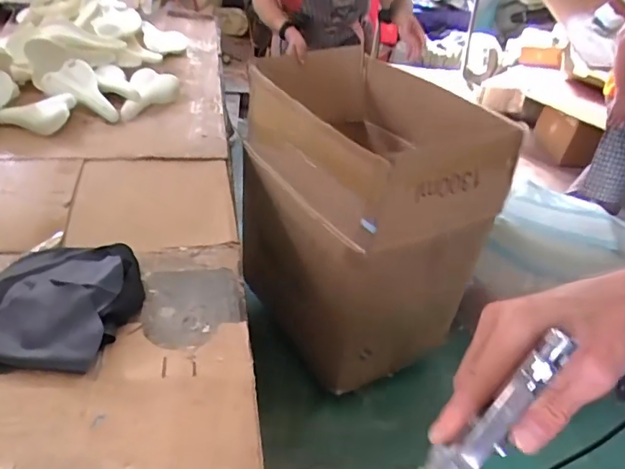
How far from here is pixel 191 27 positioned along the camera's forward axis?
8.063 ft

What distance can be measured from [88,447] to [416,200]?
0.867 metres

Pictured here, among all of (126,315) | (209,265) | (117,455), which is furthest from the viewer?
(209,265)

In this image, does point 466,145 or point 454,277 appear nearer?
point 466,145

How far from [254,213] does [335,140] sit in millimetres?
629

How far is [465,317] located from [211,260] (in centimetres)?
124.7

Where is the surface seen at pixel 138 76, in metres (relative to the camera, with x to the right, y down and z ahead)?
(-0.596, -0.541, 1.696)

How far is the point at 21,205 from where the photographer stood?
1.144 metres

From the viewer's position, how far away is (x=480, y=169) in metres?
1.298

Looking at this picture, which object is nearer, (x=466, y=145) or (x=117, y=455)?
(x=117, y=455)

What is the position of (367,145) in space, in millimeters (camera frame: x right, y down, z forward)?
(222, -357, 2012)

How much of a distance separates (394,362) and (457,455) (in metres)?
1.374

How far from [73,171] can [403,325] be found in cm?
102.1

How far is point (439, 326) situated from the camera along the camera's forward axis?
1644 mm

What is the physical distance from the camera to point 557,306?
1.017 ft

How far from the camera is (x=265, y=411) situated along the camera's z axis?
1556 millimetres

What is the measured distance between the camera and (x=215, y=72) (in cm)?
193.9

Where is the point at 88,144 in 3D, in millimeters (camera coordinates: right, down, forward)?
(-652, -261, 1440)

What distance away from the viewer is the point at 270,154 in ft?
4.506

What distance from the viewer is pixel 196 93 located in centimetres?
182.2

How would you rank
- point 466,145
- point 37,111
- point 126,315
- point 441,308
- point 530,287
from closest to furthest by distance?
point 126,315 → point 466,145 → point 37,111 → point 441,308 → point 530,287

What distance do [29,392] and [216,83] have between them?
1408mm
